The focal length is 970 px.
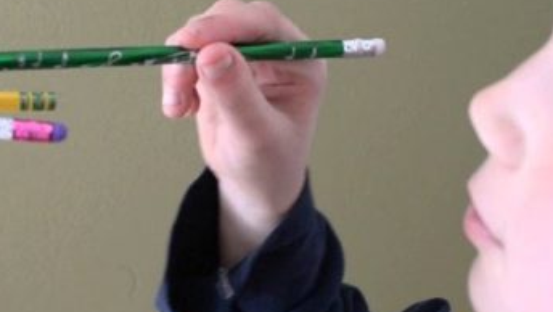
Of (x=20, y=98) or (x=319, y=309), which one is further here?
(x=319, y=309)

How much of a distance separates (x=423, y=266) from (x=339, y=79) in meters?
0.23

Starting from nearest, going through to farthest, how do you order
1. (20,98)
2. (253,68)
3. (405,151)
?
(20,98) < (253,68) < (405,151)

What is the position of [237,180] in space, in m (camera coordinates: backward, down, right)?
(-0.55, 0.01, -0.02)

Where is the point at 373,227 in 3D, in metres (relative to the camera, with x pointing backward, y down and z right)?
(-0.99, 0.07, 0.10)

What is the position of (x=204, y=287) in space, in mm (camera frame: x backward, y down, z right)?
(-556, 75, -41)

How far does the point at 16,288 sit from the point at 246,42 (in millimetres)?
415

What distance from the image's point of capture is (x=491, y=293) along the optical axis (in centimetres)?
44

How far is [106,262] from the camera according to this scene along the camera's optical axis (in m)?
0.86

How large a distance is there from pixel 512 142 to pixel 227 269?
7.8 inches

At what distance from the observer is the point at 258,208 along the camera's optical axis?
554 mm

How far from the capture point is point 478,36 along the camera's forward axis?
0.97 metres

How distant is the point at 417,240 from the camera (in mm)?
1015

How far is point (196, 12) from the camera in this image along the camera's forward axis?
2.73ft

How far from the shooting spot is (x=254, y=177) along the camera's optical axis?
21.3 inches

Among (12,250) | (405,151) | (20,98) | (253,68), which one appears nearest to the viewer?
(20,98)

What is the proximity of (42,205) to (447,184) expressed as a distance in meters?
0.42

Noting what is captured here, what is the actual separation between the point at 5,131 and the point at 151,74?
0.45 metres

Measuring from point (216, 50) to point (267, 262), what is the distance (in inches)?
5.7

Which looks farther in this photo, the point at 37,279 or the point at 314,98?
the point at 37,279

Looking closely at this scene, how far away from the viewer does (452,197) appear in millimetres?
1014

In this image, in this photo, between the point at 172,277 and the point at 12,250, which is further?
the point at 12,250

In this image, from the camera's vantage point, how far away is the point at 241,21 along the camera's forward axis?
517mm
